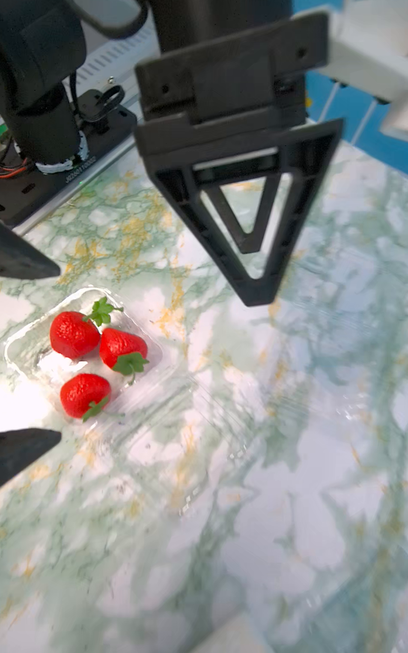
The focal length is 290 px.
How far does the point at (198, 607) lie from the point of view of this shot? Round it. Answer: roughly 22 cm
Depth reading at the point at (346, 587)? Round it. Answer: roughly 24 cm
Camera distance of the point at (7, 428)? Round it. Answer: roughly 25 cm
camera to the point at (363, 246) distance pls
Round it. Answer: roughly 35 cm
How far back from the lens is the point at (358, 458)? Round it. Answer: roughly 27 cm
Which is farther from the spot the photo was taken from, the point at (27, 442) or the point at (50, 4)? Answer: the point at (50, 4)
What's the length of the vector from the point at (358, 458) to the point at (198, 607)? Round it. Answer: roughly 19 cm
